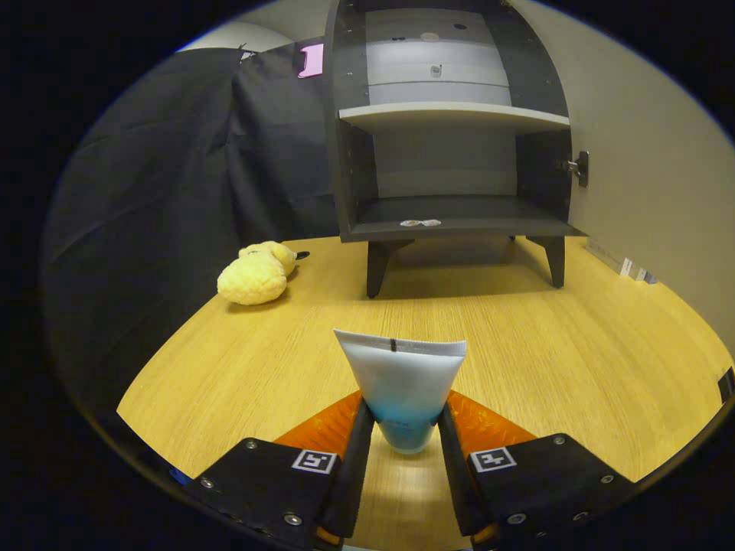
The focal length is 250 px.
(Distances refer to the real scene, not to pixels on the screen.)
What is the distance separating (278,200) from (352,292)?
0.650 m

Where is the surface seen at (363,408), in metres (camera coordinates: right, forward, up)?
(-0.005, 0.113, -0.078)

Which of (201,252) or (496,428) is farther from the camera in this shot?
(201,252)

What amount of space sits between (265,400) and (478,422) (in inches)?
9.24

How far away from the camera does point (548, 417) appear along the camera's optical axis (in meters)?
0.147

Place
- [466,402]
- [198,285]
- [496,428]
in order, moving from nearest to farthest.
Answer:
[496,428]
[466,402]
[198,285]

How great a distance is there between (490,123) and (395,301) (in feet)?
1.214

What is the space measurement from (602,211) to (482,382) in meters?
0.269

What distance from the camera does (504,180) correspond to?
473mm

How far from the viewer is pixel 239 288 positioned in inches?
15.51

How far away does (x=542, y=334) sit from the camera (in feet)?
0.805

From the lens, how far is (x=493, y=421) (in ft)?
0.276

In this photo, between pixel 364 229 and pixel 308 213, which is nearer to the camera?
pixel 364 229

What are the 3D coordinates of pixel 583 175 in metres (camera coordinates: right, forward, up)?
(0.264, 0.205, 0.155)

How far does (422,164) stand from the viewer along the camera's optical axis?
19.52 inches

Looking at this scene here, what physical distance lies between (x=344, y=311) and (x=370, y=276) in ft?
0.240

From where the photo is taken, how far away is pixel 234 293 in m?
0.395

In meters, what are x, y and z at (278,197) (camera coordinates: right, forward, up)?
(-0.342, 0.857, 0.333)

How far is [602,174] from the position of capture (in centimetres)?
16.8

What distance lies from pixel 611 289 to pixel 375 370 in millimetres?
455

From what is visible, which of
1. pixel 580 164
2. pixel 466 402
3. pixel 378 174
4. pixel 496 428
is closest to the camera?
pixel 496 428

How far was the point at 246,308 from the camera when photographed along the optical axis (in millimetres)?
425
